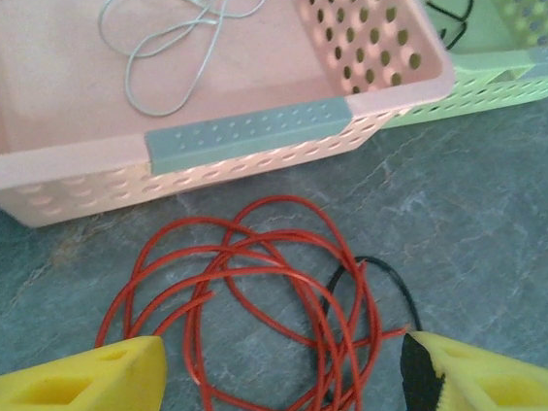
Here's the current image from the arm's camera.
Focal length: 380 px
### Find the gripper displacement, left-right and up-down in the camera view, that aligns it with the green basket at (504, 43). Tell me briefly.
7.7 inches right and 2.4 inches up should do it.

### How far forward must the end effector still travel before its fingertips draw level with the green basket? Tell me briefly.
11.8 inches ahead.

